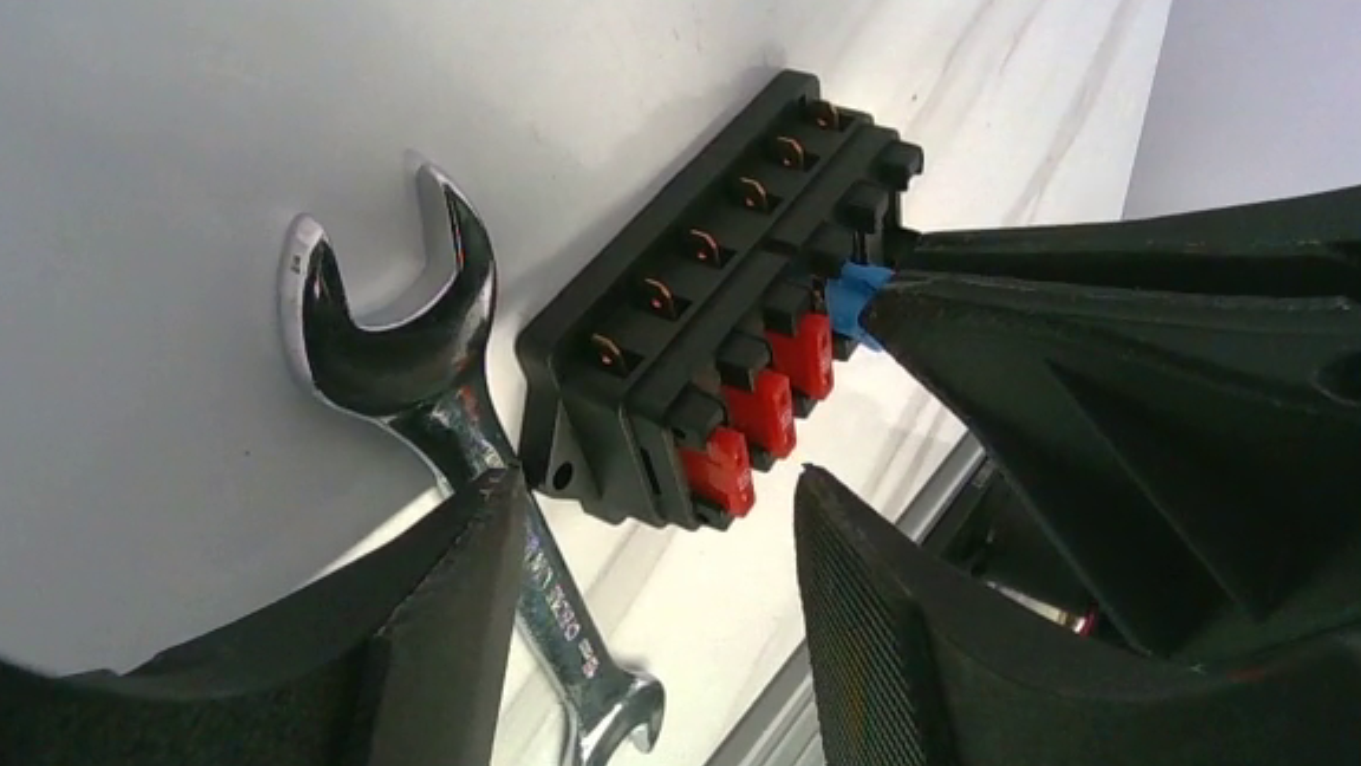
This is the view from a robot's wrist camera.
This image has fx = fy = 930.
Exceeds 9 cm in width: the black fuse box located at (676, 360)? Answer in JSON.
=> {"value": false}
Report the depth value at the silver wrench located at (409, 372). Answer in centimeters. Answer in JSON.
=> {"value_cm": 13.2}
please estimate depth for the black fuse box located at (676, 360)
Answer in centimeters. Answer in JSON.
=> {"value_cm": 15.9}
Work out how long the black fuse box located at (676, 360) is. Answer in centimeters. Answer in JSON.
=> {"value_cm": 10.1}
